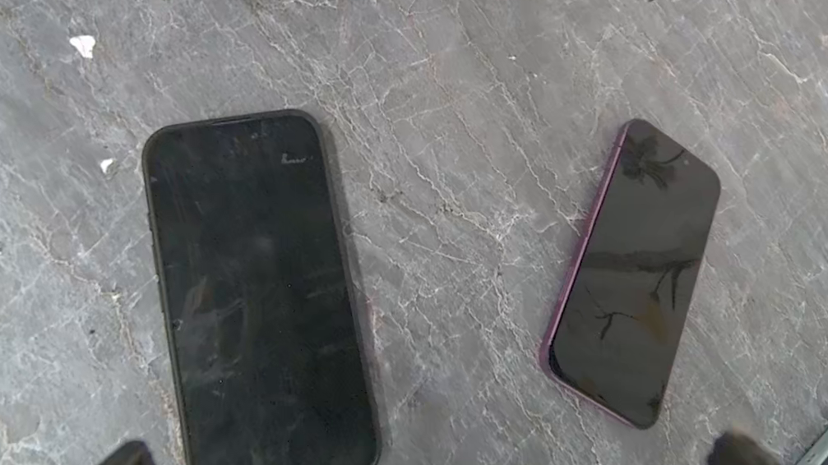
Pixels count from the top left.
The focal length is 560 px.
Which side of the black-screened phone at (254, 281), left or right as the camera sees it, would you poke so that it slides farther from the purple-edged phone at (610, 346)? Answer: Right
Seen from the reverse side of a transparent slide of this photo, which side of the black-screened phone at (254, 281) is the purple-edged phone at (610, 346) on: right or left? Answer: Left
